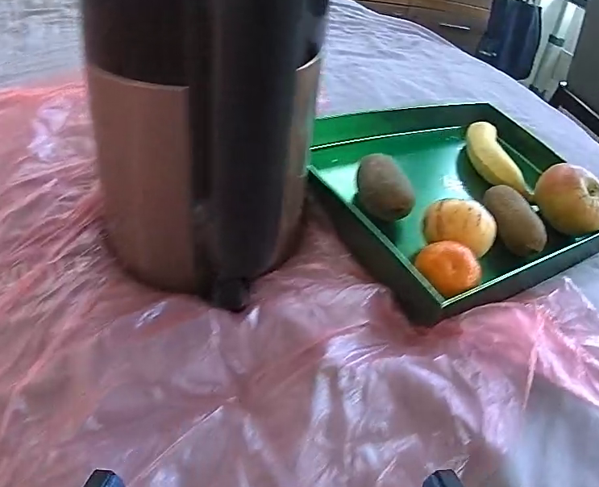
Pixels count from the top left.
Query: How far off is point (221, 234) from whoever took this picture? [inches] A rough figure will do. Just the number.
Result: 8
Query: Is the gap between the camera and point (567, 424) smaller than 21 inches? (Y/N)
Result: Y
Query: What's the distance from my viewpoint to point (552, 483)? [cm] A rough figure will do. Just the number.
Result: 22
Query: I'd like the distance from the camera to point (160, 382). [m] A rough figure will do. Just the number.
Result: 0.24
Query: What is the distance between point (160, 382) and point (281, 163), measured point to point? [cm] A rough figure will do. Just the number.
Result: 13
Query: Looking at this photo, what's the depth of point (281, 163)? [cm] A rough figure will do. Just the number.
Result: 19
